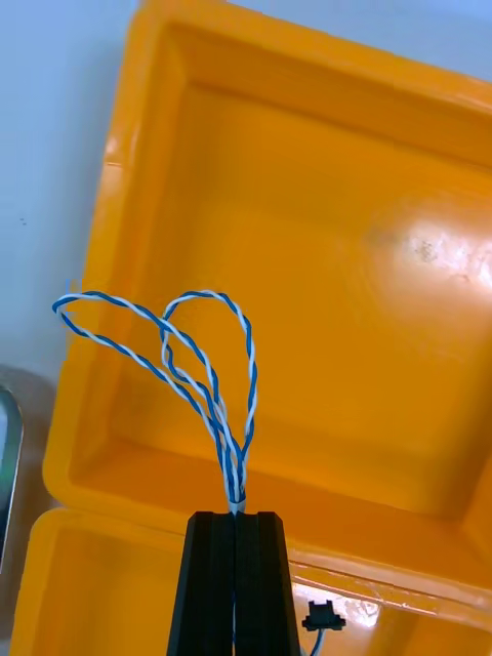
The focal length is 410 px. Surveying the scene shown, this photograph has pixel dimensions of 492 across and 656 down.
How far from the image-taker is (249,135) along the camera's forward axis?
0.915ft

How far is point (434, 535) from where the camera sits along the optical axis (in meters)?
0.31

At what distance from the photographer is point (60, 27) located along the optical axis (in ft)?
0.87

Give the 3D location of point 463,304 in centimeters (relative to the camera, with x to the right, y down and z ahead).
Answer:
(16.9, -1.7, 30.0)

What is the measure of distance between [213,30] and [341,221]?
142 millimetres

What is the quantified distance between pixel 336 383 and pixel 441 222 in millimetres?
140

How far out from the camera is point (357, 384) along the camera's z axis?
0.31m

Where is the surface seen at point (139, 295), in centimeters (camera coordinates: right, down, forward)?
(-7.2, -2.4, 30.0)

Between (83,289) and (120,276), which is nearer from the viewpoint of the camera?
(83,289)

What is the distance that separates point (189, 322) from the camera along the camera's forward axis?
0.999 ft

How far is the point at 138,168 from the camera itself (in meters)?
0.23

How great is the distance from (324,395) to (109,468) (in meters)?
0.17

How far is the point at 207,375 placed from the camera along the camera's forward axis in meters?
0.31

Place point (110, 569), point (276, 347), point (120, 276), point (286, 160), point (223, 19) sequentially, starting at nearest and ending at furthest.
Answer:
point (223, 19) → point (120, 276) → point (286, 160) → point (276, 347) → point (110, 569)

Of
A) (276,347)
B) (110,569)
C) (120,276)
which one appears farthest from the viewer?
(110,569)

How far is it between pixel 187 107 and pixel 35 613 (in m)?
0.36

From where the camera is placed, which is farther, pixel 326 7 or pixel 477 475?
pixel 477 475

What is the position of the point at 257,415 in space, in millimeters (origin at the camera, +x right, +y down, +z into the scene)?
(16, 69, 318)

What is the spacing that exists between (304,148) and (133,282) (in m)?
0.15

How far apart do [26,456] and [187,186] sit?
0.818 feet

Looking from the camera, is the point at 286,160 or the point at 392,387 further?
the point at 392,387

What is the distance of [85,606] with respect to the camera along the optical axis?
1.152ft

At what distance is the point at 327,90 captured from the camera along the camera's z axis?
242 mm
